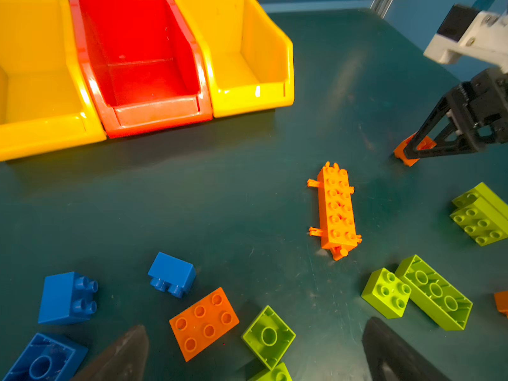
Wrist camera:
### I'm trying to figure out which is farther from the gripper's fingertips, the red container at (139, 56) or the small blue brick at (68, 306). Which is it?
the red container

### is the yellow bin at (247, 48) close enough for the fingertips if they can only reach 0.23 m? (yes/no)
no

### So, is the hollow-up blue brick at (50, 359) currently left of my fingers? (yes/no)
yes

